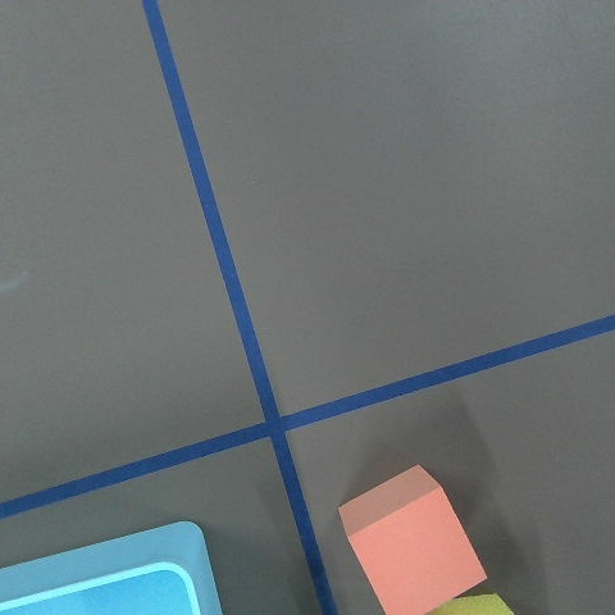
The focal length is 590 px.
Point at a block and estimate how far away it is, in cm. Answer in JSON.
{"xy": [410, 543], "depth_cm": 34.7}
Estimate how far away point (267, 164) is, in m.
0.41
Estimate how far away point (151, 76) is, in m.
0.41
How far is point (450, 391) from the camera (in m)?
0.41
